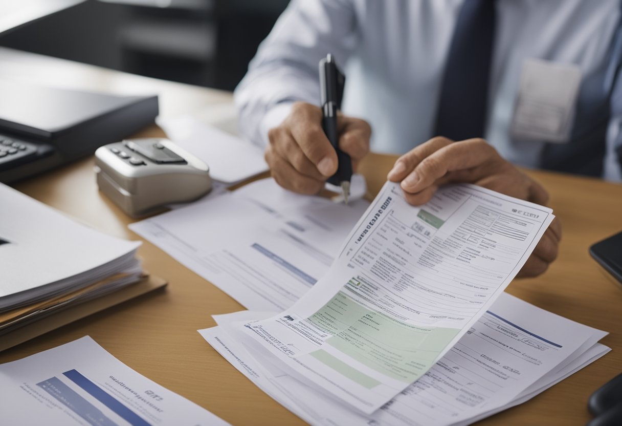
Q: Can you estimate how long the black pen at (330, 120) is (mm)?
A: 136 mm
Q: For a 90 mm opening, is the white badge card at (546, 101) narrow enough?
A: Yes
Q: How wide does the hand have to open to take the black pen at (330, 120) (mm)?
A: 12 mm
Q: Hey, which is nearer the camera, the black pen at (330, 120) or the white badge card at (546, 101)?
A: The black pen
